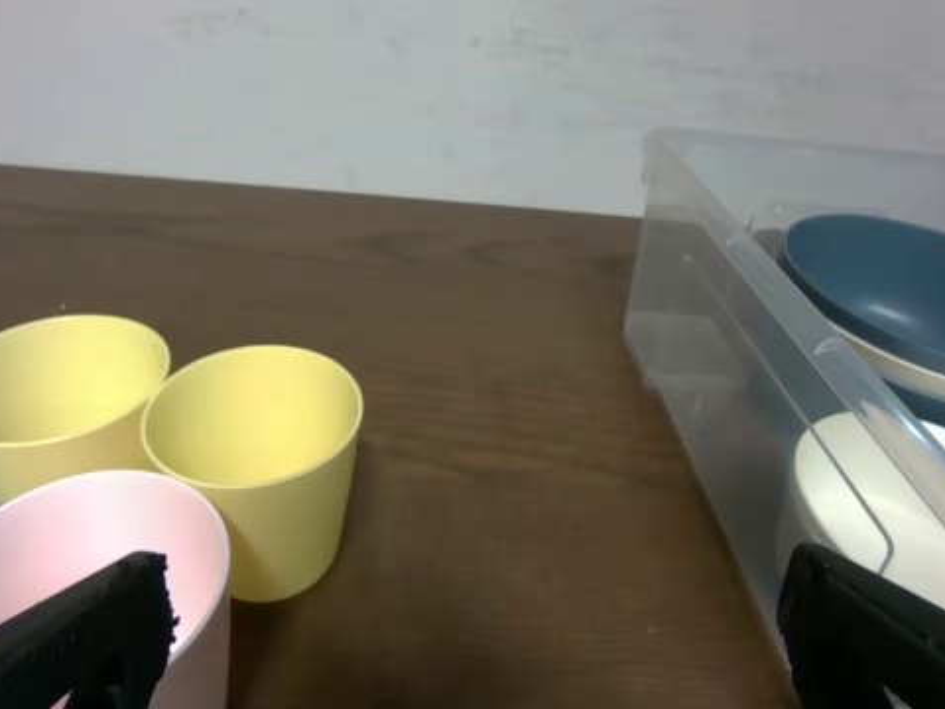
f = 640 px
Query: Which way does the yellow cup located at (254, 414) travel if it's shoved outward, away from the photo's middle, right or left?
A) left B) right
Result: A) left
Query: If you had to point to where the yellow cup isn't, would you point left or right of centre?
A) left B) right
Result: B) right
